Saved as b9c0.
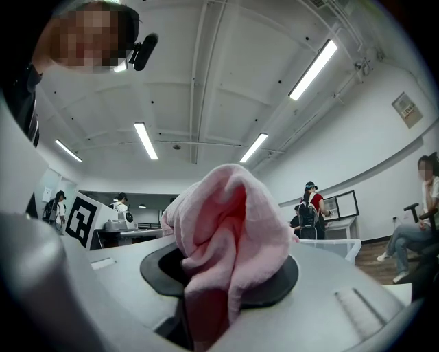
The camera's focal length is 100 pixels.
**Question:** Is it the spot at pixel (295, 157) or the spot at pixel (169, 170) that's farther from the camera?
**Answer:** The spot at pixel (169, 170).

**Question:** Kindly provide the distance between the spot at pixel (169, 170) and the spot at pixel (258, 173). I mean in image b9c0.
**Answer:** About 3.74 m apart.

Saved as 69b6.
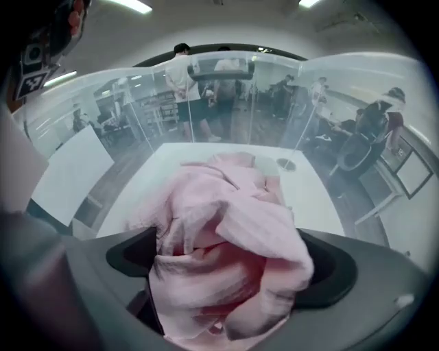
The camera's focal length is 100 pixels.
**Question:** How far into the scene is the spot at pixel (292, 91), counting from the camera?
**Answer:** Roughly 0.25 m from the viewpoint.

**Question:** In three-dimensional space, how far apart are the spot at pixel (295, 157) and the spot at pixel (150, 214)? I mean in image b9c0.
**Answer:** Approximately 8.54 m.

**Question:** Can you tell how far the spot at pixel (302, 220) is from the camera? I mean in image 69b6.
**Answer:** The camera is 0.22 m from the spot at pixel (302, 220).

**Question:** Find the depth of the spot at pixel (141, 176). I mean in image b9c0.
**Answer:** 3.18 m or so.

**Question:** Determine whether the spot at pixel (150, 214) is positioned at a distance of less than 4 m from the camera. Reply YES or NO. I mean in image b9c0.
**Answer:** NO.

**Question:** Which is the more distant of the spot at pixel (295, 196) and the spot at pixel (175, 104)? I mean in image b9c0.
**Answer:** The spot at pixel (295, 196) is further.

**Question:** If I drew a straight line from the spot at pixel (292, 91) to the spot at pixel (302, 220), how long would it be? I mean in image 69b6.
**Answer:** That's roughly 0.41 m.

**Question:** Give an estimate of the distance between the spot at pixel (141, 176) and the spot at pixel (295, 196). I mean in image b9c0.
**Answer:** Roughly 5.15 m.

